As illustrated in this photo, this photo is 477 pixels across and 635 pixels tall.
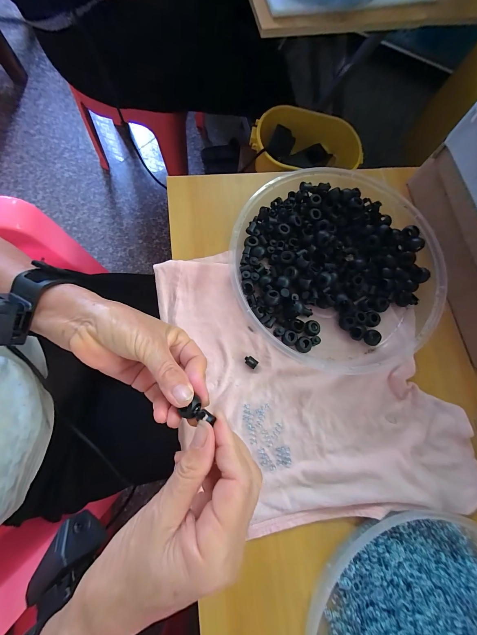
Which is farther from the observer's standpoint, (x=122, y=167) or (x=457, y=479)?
(x=122, y=167)

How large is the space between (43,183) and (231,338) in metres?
1.016

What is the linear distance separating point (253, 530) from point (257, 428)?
0.295 ft

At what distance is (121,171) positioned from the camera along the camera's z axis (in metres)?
0.910

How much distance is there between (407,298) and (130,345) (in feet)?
0.976

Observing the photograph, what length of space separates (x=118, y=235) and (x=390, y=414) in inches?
35.75

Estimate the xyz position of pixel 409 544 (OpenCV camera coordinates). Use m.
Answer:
(0.158, 0.209, 0.224)

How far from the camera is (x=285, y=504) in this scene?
23.4cm

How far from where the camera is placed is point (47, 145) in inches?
34.64

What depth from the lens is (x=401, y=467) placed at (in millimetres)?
241

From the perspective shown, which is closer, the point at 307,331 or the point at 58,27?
the point at 307,331

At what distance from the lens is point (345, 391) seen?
0.860 ft

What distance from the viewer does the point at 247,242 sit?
284mm

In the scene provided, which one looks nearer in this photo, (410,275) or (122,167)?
(410,275)

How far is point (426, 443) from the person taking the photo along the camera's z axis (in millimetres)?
260

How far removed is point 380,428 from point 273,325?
15.8 cm

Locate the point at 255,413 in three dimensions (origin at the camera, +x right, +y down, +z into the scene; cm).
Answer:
(1.8, 10.0, 25.3)

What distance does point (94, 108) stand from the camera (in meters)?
0.622

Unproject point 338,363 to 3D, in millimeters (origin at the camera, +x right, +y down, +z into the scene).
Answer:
(111, 51, 270)

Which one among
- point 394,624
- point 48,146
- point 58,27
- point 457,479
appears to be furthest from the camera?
point 48,146

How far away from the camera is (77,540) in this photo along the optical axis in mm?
183

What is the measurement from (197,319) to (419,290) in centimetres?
26.0

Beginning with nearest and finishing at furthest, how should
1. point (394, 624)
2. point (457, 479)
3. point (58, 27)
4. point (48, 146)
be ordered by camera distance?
1. point (394, 624)
2. point (457, 479)
3. point (58, 27)
4. point (48, 146)
